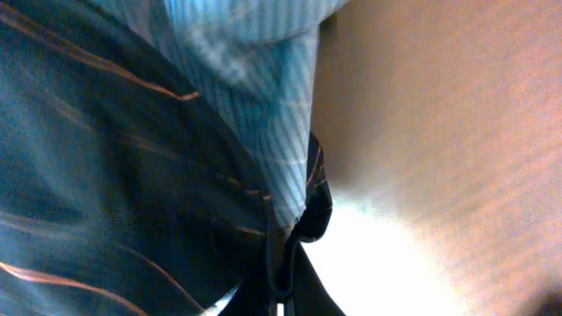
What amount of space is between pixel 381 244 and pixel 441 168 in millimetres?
32

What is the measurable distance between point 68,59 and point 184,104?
3.3 cm

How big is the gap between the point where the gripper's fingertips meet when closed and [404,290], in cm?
4.9

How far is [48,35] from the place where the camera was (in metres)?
0.075

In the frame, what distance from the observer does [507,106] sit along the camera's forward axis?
8.6 cm

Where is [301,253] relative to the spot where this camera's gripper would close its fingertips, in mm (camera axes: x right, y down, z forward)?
(7, -8, -15)

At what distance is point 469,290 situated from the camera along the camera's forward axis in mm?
105

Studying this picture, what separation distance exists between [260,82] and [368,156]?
0.131 feet

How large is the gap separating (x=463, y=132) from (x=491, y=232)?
0.039m

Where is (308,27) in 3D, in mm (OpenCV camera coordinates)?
(8, -34, 75)

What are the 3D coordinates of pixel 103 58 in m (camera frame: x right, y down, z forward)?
(-0.049, -0.027, 0.079)

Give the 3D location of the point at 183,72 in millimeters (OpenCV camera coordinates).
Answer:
(-27, -24, 82)

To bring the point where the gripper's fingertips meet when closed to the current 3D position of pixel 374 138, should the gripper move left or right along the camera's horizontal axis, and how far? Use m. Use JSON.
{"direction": "right", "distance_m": 0.030}

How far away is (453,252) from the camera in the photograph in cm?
10.0

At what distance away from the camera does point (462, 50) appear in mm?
81

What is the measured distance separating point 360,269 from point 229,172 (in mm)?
58

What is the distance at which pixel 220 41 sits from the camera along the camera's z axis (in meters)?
0.077

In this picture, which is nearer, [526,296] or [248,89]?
[248,89]

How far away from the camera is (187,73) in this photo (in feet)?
0.269

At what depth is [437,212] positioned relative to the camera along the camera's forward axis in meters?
0.095

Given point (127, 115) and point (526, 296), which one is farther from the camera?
point (526, 296)

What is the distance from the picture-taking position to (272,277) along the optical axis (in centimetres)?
6.8

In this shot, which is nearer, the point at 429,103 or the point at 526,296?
the point at 429,103

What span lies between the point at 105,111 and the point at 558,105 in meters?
0.134
